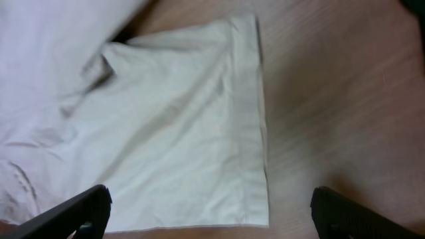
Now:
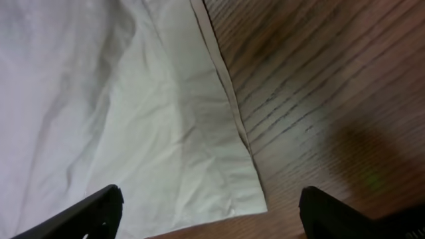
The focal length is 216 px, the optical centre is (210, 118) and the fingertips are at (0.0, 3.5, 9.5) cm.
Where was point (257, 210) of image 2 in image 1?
[262, 223]
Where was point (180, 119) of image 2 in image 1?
[228, 148]
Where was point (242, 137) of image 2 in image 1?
[265, 169]
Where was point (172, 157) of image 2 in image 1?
[214, 171]
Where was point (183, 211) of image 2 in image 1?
[208, 212]
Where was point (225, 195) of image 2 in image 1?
[242, 207]
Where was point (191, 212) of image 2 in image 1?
[214, 214]
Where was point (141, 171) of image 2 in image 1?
[188, 177]
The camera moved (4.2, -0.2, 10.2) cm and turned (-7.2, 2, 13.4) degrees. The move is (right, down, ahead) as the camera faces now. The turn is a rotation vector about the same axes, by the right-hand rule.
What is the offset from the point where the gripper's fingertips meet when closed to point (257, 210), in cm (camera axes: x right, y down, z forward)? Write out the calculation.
Same point in image 1: (262, 223)
Lens distortion: small
Corrected for the turn = (262, 223) rotated by (7.2, -2, -13.4) degrees = (270, 178)
Parallax in y = 178 - 210 = -32 px
Pixels from centre = 178 - 118 = 60 px
Depth = (focal length * move down - pixels from centre * move ahead) / parallax = (216 * (-0.2) - 60 * 10.2) / (-32) = (-43.2 - 612) / (-32) = -655.2 / (-32) = 20.5 cm
Right of the camera = (x - centre x) * depth / focal length = (257 - 210) * 20.5 / 216 = 4.5 cm
Down from the camera = (y - centre y) * depth / focal length = (210 - 118) * 20.5 / 216 = 8.7 cm
From the fingertips = (right, down, depth) - fingertips = (4.5, 8.7, 20.5) - (0.0, 3.5, 9.5) = (4.5, 5.2, 11.0) cm
Between the fingers? no
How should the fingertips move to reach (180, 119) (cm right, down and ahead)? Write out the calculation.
Same point in image 1: (228, 148)
Lens distortion: small
Corrected for the turn = (228, 148) rotated by (7.2, -2, -13.4) degrees = (224, 117)
Parallax in x = 224 - 180 = 44 px
Pixels from centre = 224 - 210 = 14 px
Depth = (focal length * move right - pixels from centre * move ahead) / parallax = (216 * 4.2 - 14 * 10.2) / 44 = (907.2 - 142.8) / 44 = 764.4 / 44 = 17.4 cm
Right of the camera = (x - centre x) * depth / focal length = (180 - 210) * 17.4 / 216 = -2.4 cm
Down from the camera = (y - centre y) * depth / focal length = (119 - 118) * 17.4 / 216 = 0.1 cm
From the fingertips = (right, down, depth) - fingertips = (-2.4, 0.1, 17.4) - (0.0, 3.5, 9.5) = (-2.4, -3.4, 7.9) cm
Between the fingers? no
